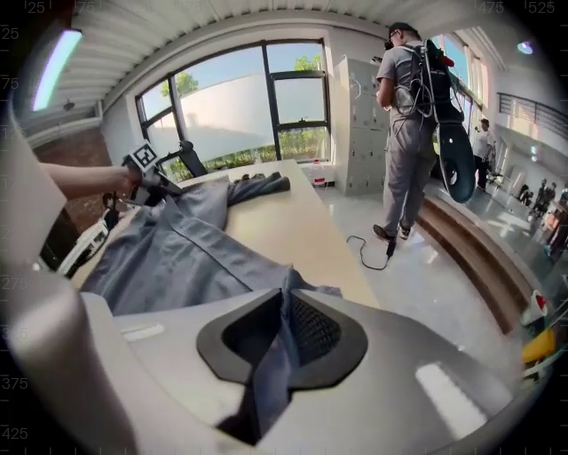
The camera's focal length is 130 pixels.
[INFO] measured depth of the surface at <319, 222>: 23 centimetres.
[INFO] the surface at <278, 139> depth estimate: 198 centimetres.
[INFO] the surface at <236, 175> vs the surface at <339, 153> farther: The surface at <339, 153>.
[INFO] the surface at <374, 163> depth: 160 centimetres.
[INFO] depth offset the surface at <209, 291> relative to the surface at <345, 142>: -138 centimetres.
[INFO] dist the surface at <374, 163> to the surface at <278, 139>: 153 centimetres.
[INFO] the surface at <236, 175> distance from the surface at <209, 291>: 59 centimetres.
